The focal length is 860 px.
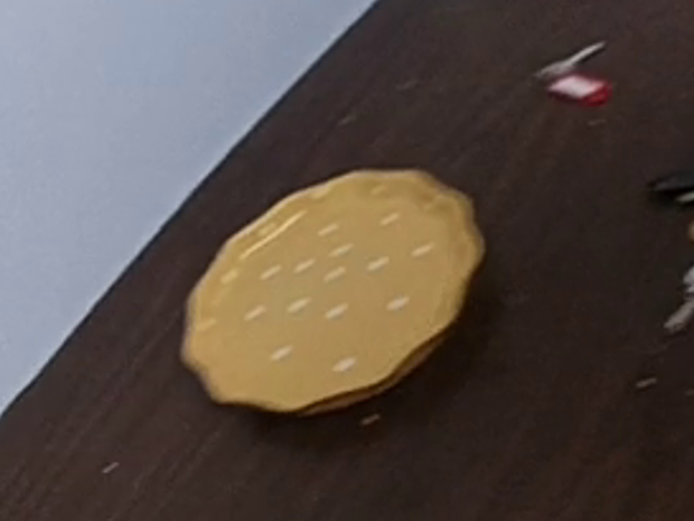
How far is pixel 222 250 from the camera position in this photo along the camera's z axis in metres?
0.640

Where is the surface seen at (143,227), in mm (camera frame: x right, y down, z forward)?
(-168, -25, 693)

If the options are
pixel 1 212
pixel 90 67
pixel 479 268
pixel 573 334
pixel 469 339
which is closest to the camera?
pixel 573 334

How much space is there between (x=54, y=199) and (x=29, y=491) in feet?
0.707

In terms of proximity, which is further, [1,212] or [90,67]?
[90,67]

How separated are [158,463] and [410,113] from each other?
0.337 m

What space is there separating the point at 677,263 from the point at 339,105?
358 mm

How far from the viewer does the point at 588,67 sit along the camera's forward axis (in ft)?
2.052

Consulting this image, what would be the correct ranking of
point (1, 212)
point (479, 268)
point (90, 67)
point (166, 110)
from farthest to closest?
1. point (166, 110)
2. point (90, 67)
3. point (1, 212)
4. point (479, 268)

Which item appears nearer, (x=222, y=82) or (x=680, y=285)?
(x=680, y=285)

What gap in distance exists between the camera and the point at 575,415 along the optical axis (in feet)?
1.365

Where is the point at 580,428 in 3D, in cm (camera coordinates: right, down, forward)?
(11.4, 8.5, 40.9)

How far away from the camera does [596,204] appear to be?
1.693ft

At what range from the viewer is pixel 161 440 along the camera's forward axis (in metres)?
0.525

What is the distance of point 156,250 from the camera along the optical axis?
0.677m

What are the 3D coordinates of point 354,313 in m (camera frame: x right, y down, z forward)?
(0.005, 0.032, 0.521)

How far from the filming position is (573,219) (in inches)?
20.28

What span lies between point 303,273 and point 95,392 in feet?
0.564

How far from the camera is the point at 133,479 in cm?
50.9

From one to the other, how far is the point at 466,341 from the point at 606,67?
0.268m

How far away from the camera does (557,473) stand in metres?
0.398

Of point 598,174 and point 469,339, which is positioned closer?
point 469,339

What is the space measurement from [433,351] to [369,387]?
0.048m
